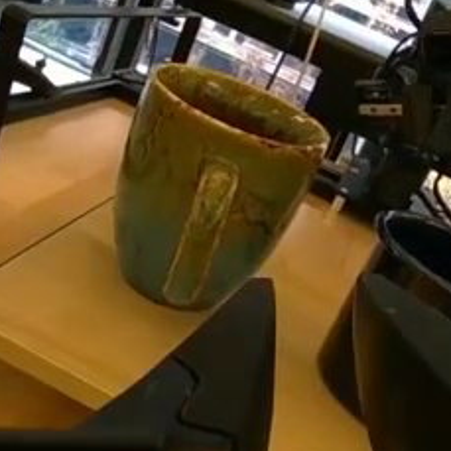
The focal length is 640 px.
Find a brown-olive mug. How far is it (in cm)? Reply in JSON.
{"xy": [203, 188], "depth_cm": 29.2}
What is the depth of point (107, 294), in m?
0.339
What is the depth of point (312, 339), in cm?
37.8
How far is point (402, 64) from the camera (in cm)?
63.6
